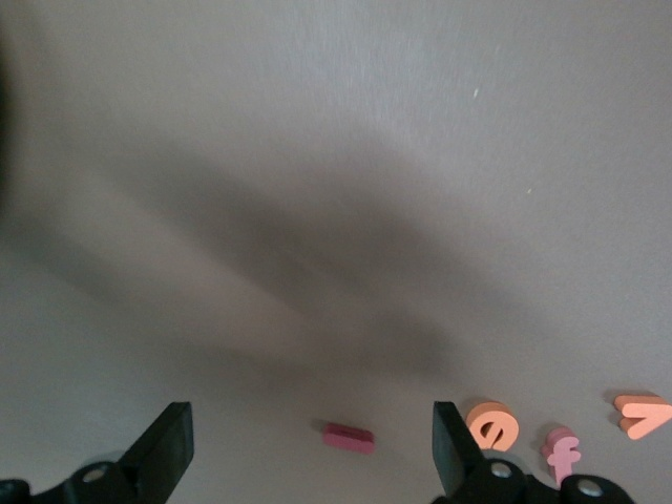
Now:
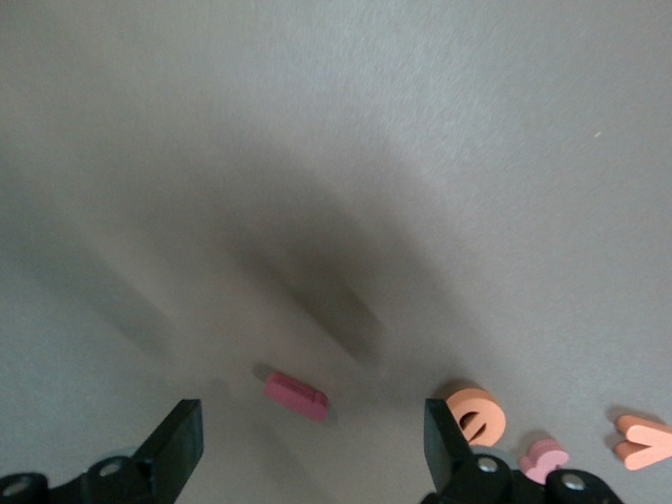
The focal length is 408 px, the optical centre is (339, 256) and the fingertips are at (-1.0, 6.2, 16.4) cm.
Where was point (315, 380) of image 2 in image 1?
[362, 422]
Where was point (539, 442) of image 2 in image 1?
[553, 431]
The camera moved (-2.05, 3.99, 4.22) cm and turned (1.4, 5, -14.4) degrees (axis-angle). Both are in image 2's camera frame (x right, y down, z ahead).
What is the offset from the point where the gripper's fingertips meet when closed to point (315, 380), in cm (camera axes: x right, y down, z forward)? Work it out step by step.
Same point in image 1: (362, 422)
Lens distortion: small
Corrected for the turn = (362, 422) rotated by (-1.4, -5, 14.4) degrees = (283, 430)
Disparity in y = 430 - 380 = 50 px
Pixels from centre = 430 - 256 = 174 px
Depth = (focal length * move down - pixels from centre * move ahead) / disparity = (408 * 3.99 - 174 * 4.22) / 50 = (1627.92 - 734.28) / 50 = 893.64 / 50 = 17.9 cm
Right of the camera = (x - centre x) * depth / focal length = (315 - 339) * 17.9 / 408 = -1.1 cm
Down from the camera = (y - centre y) * depth / focal length = (380 - 256) * 17.9 / 408 = 5.4 cm
From the fingertips = (right, down, depth) - fingertips = (-1.1, 5.4, 17.9) - (-1.0, 6.2, 16.4) = (-0.1, -0.8, 1.5) cm
Between the fingers? no
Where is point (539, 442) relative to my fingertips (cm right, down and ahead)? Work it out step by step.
Same point in image 1: (553, 431)
Lens distortion: small
Corrected for the turn = (553, 431) rotated by (-1.4, -5, 14.4) degrees = (463, 479)
Disparity in x = 463 - 539 = -76 px
Pixels from centre = 463 - 339 = 124 px
Depth = (focal length * move right - pixels from centre * move ahead) / disparity = (408 * (-2.05) - 124 * 4.22) / (-76) = (-836.4 - 523.28) / (-76) = -1359.68 / (-76) = 17.9 cm
Right of the camera ≈ 8.9 cm
Down from the camera ≈ 8.3 cm
From the fingertips = (right, down, depth) - fingertips = (8.9, 8.3, 17.9) - (-1.0, 6.2, 16.4) = (9.9, 2.1, 1.5) cm
Between the fingers? no
